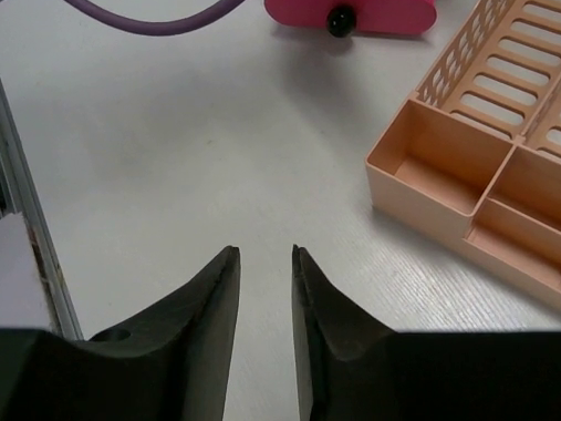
[request] To come at the round black knob from its side facing the gripper, should you approach it from its left or right, in the camera's view?
A) left
B) right
[reply] A) left
[request] A puck slides from the organizer at column 471, row 164 horizontally toward the left border of the image. Will it go over the image's central vertical line?
A) yes
B) no
[reply] A) yes
[request] To slide the organizer at column 471, row 164 away from the centre of the photo, which side of it should I push, right or left?
A) left
B) right
[reply] A) left
